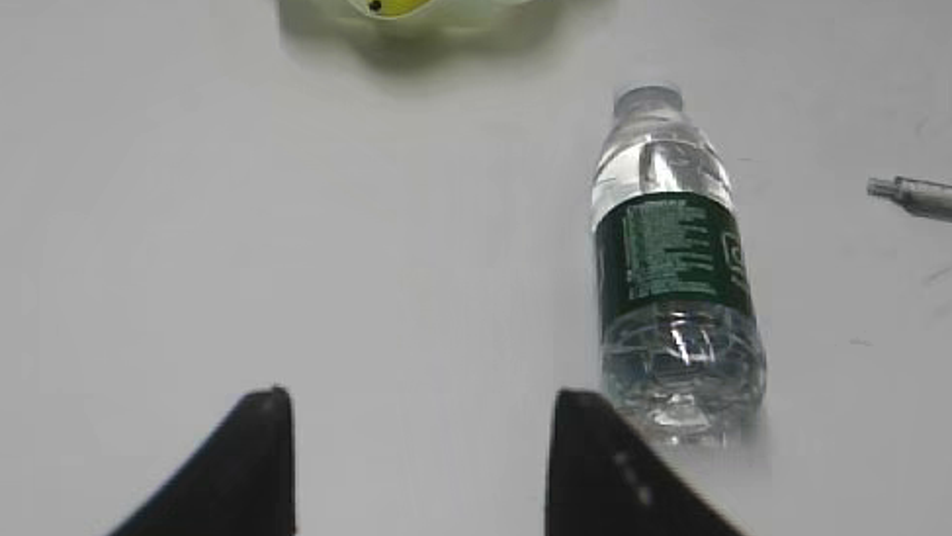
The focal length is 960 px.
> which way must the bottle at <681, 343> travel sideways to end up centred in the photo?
Left
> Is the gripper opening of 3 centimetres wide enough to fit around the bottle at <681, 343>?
Nope
